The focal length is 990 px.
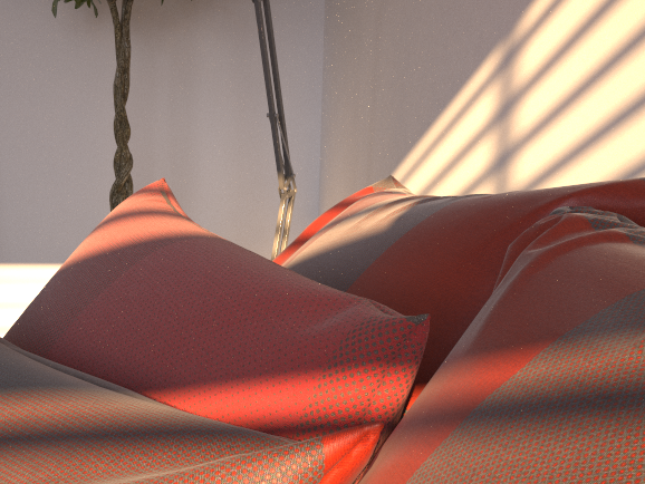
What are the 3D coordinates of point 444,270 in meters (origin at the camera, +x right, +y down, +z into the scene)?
(0.10, 0.02, 0.81)

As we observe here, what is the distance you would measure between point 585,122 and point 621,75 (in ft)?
0.31

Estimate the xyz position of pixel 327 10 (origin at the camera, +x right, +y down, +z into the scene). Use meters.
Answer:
(0.01, -0.65, 2.78)

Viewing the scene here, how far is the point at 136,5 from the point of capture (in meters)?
2.73

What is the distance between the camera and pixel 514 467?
0.42 metres

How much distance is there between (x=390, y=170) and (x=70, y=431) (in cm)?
150

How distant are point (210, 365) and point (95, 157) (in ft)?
7.07

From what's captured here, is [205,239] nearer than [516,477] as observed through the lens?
No

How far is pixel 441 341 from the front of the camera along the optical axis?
2.56ft

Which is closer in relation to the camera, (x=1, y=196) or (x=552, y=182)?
(x=552, y=182)

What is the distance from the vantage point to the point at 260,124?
9.32 ft

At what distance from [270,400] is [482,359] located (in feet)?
0.56

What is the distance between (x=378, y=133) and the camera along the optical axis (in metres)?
2.15

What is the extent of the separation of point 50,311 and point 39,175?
1.88 meters

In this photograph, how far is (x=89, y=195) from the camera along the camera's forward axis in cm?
278

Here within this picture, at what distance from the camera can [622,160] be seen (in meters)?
1.05

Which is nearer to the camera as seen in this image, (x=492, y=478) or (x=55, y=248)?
(x=492, y=478)

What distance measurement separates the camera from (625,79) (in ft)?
3.43

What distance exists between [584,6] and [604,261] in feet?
2.13

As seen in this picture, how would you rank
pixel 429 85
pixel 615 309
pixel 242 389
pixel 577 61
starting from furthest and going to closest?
pixel 429 85 → pixel 577 61 → pixel 242 389 → pixel 615 309

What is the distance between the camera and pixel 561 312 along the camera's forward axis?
1.74ft

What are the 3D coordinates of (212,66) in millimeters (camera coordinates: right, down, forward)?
(-312, -499, 2794)

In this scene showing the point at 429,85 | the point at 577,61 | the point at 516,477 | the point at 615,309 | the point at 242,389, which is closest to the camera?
the point at 516,477
